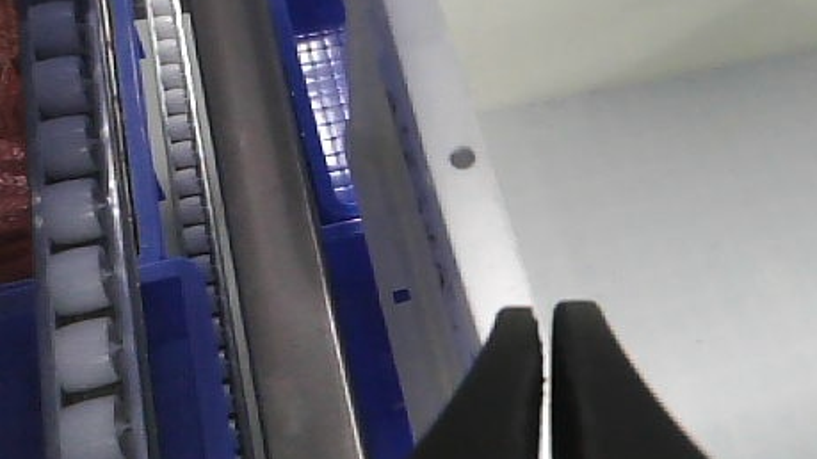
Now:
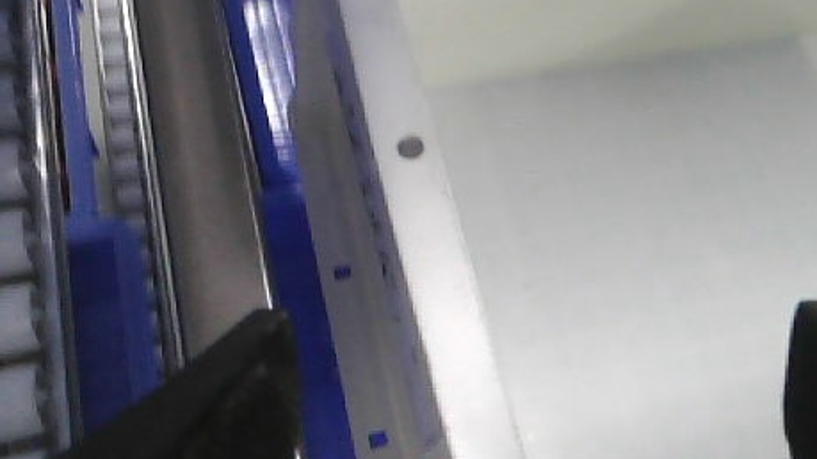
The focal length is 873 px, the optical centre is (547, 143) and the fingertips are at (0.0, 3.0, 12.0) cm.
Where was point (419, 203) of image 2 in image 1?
[473, 211]
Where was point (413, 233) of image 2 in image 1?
[468, 240]
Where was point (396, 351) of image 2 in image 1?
[456, 363]
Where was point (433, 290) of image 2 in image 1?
[489, 293]
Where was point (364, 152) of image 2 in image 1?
[418, 167]
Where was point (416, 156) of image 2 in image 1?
[468, 166]
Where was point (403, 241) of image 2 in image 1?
[458, 248]
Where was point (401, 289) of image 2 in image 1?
[459, 296]
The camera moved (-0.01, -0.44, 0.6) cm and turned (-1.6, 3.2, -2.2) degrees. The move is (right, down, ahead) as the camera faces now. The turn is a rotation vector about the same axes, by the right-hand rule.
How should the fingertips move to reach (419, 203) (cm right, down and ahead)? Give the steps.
Match in image 1: (473, 211)
Lens distortion: small
Without the rotation = (473, 211) rotated by (1.6, -3.2, 2.2) degrees = (422, 183)
Parallax in y = 183 − 203 = -20 px
Pixels from centre = 183 − 143 = 40 px
Depth = (focal length × move down − pixels from centre × move ahead) / parallax = (873 × (-0.44) − 40 × 0.6) / (-20) = (-384.12 − 24) / (-20) = -408.12 / (-20) = 20.4 cm
Right of the camera = (x − centre x) × depth / focal length = (419 − 547) × 20.4 / 873 = -3.0 cm
Down from the camera = (y − centre y) × depth / focal length = (203 − 143) × 20.4 / 873 = 1.4 cm
From the fingertips = (right, down, depth) − fingertips = (-3.0, 1.4, 20.4) − (0.0, 3.0, 12.0) = (-3.0, -1.6, 8.4) cm
Would the fingertips close on that exact spot? no
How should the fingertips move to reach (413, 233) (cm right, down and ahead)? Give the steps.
Match in image 1: (468, 240)
Lens distortion: small
Without the rotation = (468, 240) rotated by (1.6, -3.2, 2.2) degrees = (416, 212)
Parallax in y = 212 − 233 = -21 px
Pixels from centre = 212 − 143 = 69 px
Depth = (focal length × move down − pixels from centre × move ahead) / parallax = (873 × (-0.44) − 69 × 0.6) / (-21) = (-384.12 − 41.4) / (-21) = -425.52 / (-21) = 20.3 cm
Right of the camera = (x − centre x) × depth / focal length = (413 − 547) × 20.3 / 873 = -3.1 cm
Down from the camera = (y − centre y) × depth / focal length = (233 − 143) × 20.3 / 873 = 2.1 cm
From the fingertips = (right, down, depth) − fingertips = (-3.1, 2.1, 20.3) − (0.0, 3.0, 12.0) = (-3.1, -0.9, 8.3) cm
Would the fingertips close on that exact spot? no
